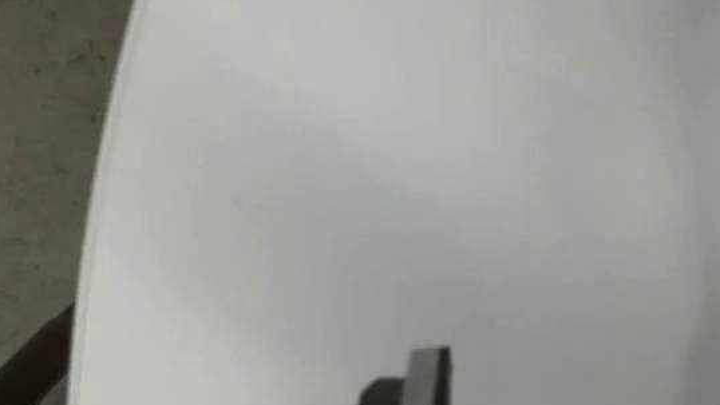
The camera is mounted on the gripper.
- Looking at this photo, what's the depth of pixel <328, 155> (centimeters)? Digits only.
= 20.3
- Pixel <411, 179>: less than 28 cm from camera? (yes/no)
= yes
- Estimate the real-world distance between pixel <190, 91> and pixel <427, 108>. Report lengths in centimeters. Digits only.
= 4.7
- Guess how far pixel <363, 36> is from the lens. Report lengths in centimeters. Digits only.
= 19.6
